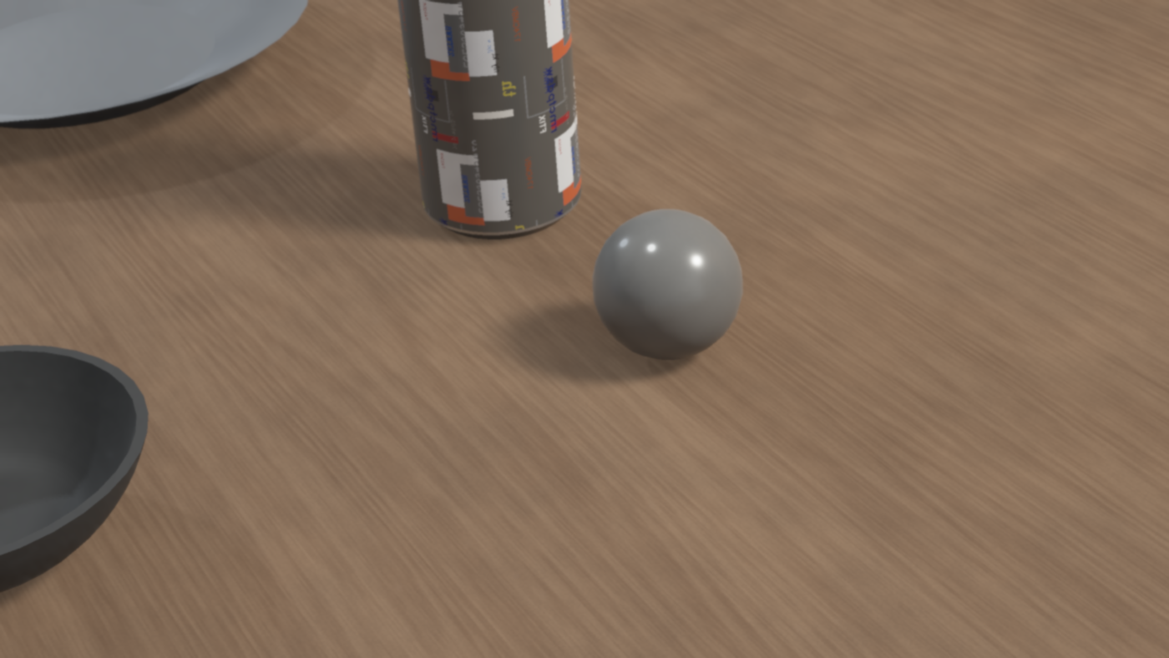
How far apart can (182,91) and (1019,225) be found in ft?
1.042

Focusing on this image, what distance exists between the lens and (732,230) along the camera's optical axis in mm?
575

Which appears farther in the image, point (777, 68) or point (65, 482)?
point (777, 68)

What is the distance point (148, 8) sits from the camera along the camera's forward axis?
29.68 inches

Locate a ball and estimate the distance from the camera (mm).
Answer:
(667, 284), 487 mm

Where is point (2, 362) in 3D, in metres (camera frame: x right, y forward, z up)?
(-0.158, 0.486, -0.009)

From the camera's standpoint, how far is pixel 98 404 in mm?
477

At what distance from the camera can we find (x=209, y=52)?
711 millimetres

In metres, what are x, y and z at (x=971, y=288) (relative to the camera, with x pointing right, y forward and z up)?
(0.116, 0.537, 0.012)

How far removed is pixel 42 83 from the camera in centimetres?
69.6

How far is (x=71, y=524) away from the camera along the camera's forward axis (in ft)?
1.385

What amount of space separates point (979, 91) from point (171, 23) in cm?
32.9

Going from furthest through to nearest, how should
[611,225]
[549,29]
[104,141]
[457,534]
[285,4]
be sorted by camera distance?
[285,4]
[104,141]
[611,225]
[549,29]
[457,534]

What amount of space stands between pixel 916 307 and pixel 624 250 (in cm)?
9.6

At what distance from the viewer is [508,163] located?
0.560 m

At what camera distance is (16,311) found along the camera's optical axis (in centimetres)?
56.0

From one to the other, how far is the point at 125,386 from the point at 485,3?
0.157m

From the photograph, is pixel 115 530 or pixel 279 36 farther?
pixel 279 36
